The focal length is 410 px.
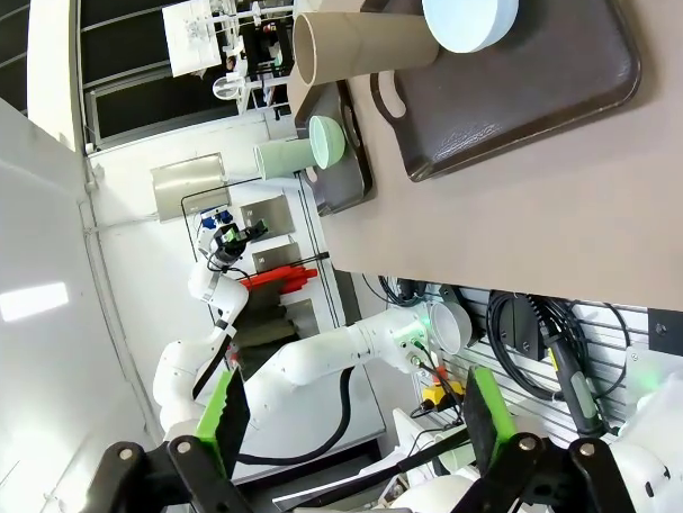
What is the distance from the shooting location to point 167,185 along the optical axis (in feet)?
13.732

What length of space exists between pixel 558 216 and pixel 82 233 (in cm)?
437.5

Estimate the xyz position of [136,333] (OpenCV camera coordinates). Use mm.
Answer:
(-2256, 842, 4059)

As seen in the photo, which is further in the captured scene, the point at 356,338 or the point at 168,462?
the point at 356,338

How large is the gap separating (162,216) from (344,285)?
85.78 inches

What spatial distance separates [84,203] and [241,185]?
70.51 inches

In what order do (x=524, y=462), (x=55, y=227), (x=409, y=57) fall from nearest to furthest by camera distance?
1. (x=524, y=462)
2. (x=409, y=57)
3. (x=55, y=227)

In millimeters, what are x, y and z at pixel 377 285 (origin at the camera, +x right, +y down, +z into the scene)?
(102, 81, 1154)

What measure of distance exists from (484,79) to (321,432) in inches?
188.03

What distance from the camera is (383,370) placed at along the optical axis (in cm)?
414.9

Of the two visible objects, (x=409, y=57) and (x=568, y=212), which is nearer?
(x=568, y=212)

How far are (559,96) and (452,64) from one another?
163 mm

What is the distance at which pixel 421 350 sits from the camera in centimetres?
102.6

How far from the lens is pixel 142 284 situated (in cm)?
409.2

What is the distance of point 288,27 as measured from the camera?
283.4 cm

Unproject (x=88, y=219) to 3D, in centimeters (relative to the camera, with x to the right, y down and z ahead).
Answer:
(-272.0, -39.9, 379.8)

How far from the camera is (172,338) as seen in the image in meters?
4.165

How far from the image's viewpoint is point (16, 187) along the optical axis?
7.918ft

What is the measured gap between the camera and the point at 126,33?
13.460ft

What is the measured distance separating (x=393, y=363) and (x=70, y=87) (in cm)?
474.5

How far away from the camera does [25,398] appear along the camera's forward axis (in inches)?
76.11

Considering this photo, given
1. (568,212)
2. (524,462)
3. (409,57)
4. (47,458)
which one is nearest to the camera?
(524,462)
